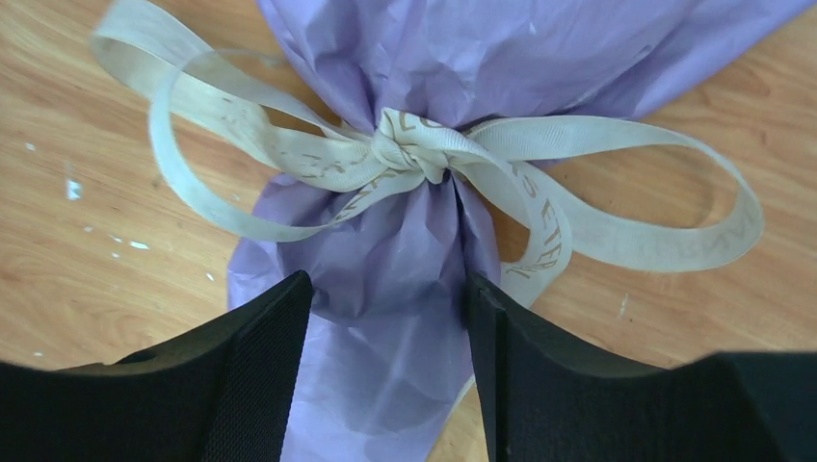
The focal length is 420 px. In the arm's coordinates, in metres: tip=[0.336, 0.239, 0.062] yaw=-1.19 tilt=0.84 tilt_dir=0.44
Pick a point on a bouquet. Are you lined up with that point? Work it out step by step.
Bouquet: pixel (484, 89)
Where the gripper would land if lowered vertically: (388, 283)
Offset right in the image ≈ 0.033 m
Offset up in the image ≈ 0.066 m
Image right, in the arm's axes = (cos(yaw), sin(yaw)) = (cos(-1.19), sin(-1.19)) = (0.372, -0.928)
Image up, in the arm's axes = (-sin(yaw), cos(yaw)) = (0.928, 0.372)
Move = offset right × image right + offset up × image up = 0.033 × (0.372, -0.928) + 0.066 × (0.928, 0.372) = (0.074, -0.006) m
New position = tip + move = (0.336, 0.239) + (0.074, -0.006) = (0.410, 0.233) m
Distance to move = √(0.074² + (-0.006)²) = 0.074 m
Lined up (within 0.02 m)? 0.074 ≥ 0.02, so no
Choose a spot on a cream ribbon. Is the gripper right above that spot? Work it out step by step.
Cream ribbon: pixel (151, 53)
Where the gripper would land if lowered vertically: (388, 283)
Offset right in the image ≈ -0.086 m
Offset up in the image ≈ 0.083 m
Image right, in the arm's axes = (cos(yaw), sin(yaw)) = (cos(-1.19), sin(-1.19)) = (0.372, -0.928)
Image up, in the arm's axes = (-sin(yaw), cos(yaw)) = (0.928, 0.372)
Move = offset right × image right + offset up × image up = -0.086 × (0.372, -0.928) + 0.083 × (0.928, 0.372) = (0.045, 0.111) m
New position = tip + move = (0.336, 0.239) + (0.045, 0.111) = (0.381, 0.350) m
Distance to move = √(0.045² + 0.111²) = 0.120 m
Lined up (within 0.02 m)? 0.120 ≥ 0.02, so no
